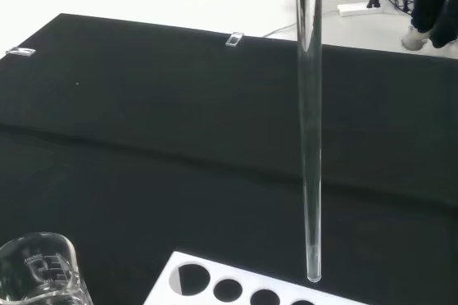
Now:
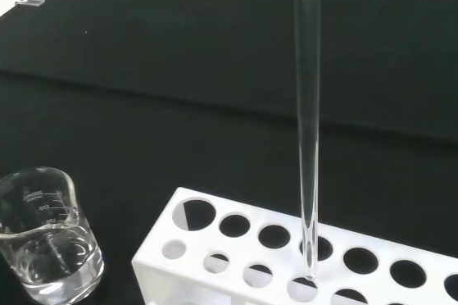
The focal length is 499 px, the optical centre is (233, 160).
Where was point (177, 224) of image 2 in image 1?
[173, 289]
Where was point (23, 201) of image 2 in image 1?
[24, 264]
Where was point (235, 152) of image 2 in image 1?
[223, 207]
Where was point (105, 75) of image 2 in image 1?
[96, 128]
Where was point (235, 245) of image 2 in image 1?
out of view
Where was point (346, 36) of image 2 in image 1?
[324, 92]
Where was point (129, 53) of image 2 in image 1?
[119, 106]
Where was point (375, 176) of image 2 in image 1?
[355, 232]
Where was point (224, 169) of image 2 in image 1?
[212, 224]
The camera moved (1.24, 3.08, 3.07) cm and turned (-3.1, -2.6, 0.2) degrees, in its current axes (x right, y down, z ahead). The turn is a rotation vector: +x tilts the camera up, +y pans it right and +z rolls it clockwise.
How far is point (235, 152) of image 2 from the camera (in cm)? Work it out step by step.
In image 1: (223, 207)
Lens distortion: small
Corrected for the turn = (223, 207) rotated by (3.1, 2.6, -0.2) degrees = (246, 180)
Shift in y = 180 − 152 = 28 px
Pixels from centre = 180 − 160 = 20 px
Depth = (focal length × move down − pixels from centre × move ahead) / shift = (499 × 3.08 − 20 × 3.07) / 28 = (1536.92 − 61.4) / 28 = 1475.52 / 28 = 52.7 cm
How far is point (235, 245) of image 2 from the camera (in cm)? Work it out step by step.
In image 1: out of view, so can't triangulate
Depth ≈ 33.1 cm
